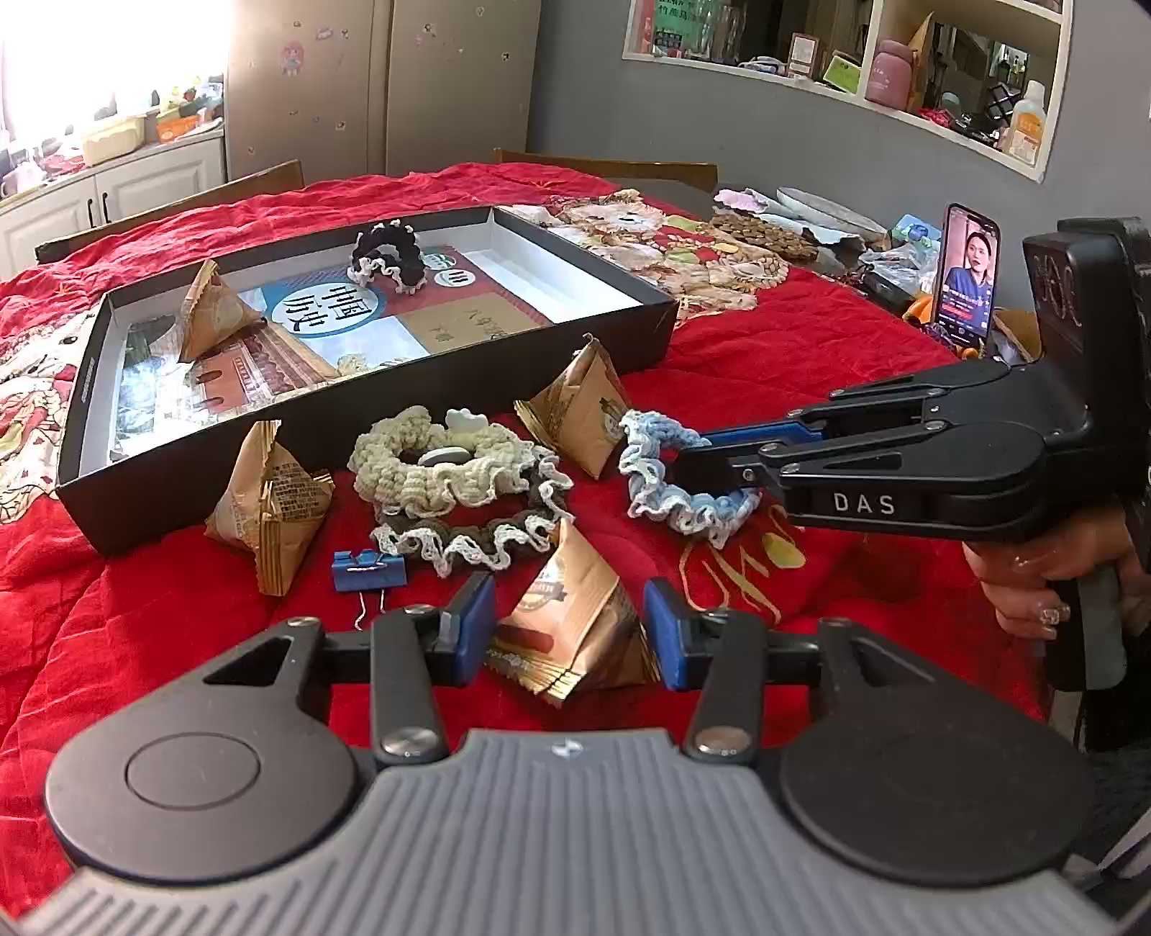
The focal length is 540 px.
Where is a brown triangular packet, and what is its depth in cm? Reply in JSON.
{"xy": [576, 620], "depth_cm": 13.1}
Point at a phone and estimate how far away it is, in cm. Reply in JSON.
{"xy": [967, 273], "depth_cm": 40.8}
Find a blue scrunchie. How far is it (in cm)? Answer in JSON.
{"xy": [644, 469], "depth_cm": 20.2}
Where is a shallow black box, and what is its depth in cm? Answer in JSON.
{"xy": [373, 410], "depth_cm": 20.9}
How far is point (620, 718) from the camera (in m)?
0.146
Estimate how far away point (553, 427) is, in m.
0.240
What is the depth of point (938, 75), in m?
0.644
